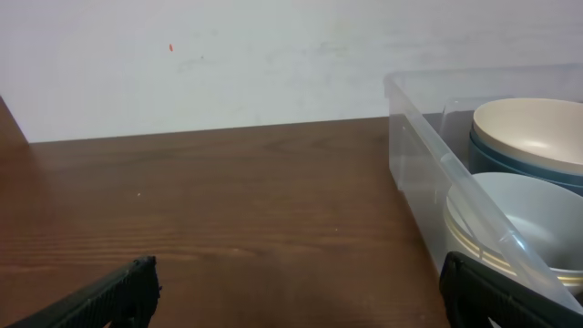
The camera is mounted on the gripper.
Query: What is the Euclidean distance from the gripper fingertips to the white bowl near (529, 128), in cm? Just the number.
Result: 43.2
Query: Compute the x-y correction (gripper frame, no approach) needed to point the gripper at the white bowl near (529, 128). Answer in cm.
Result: right by 30.9, down by 5.3
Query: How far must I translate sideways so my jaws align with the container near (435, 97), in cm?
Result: right by 19.3
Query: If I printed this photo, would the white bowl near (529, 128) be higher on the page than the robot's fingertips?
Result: yes
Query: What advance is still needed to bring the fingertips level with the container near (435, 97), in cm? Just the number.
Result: 33.1
